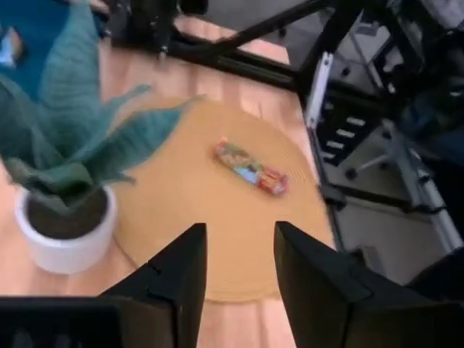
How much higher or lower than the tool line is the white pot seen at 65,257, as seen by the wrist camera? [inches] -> 4.9 in down
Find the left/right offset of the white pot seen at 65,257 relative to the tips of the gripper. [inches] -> 6.3 in to the left
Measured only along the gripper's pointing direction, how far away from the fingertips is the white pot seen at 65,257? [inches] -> About 7.0 in
